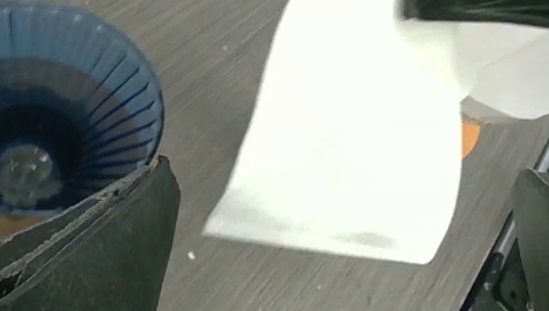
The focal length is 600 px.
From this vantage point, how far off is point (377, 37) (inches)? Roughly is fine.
6 inches
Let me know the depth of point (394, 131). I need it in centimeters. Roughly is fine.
17 centimeters
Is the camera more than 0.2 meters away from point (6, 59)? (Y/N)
Y
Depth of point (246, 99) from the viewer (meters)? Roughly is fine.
0.48 meters
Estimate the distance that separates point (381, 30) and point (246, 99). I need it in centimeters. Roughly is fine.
33 centimeters
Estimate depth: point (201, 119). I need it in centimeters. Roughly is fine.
46 centimeters
